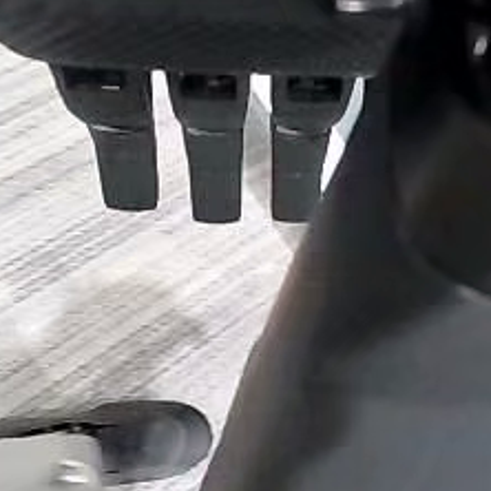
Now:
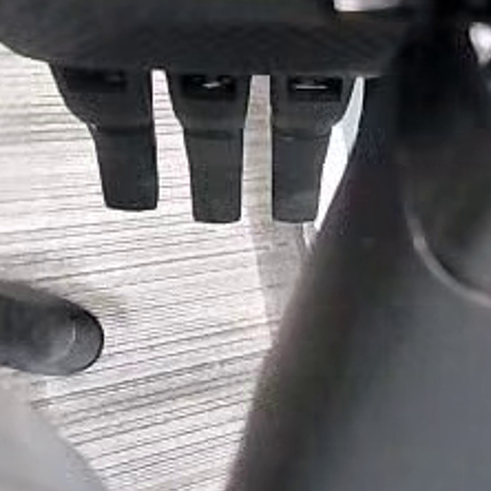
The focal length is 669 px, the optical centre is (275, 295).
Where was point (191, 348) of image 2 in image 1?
hidden
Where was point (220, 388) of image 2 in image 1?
hidden
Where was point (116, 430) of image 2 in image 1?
out of view
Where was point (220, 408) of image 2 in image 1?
hidden
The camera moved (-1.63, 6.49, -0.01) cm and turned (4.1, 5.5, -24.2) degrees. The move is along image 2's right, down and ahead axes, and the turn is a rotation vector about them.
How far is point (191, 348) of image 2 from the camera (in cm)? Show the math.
Match in image 1: hidden, so can't triangulate
Depth ≈ 59.9 cm
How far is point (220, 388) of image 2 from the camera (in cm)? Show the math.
Match in image 1: hidden, so can't triangulate
Depth ≈ 60.8 cm
